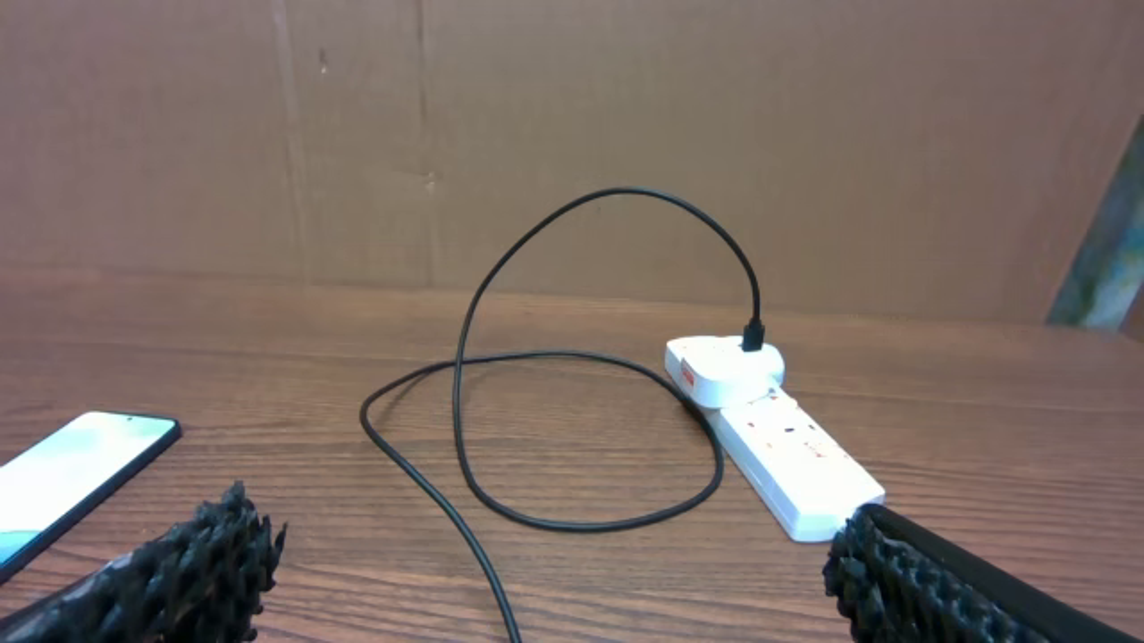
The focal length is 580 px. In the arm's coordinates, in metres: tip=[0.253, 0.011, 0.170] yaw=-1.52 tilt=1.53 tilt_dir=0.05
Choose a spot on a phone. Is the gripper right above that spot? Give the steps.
Phone: at (77, 465)
Spot straight below the gripper: below the image
Offset right in the image ≈ -0.296 m
Offset up in the image ≈ 0.206 m
Image right, in the arm's axes = (cos(yaw), sin(yaw)) = (cos(-1.52), sin(-1.52)) = (0.051, -0.999)
Image up, in the arm's axes = (-sin(yaw), cos(yaw)) = (0.999, 0.051)
Move = offset right × image right + offset up × image up = -0.296 × (0.051, -0.999) + 0.206 × (0.999, 0.051) = (0.191, 0.306) m
Target = tip + move = (0.253, 0.011) + (0.191, 0.306) = (0.444, 0.317) m
Distance to move = √(0.191² + 0.306²) = 0.361 m
Lined up (within 0.02 m)? 0.361 ≥ 0.02, so no
